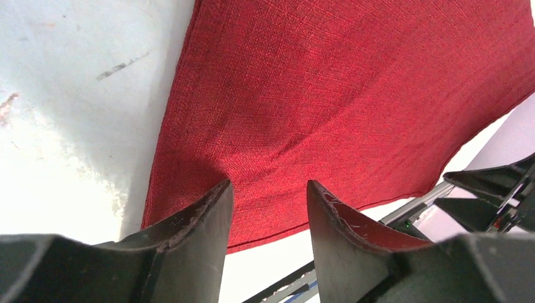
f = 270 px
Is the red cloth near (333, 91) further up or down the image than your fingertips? Up.
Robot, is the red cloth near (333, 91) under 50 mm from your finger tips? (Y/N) N.
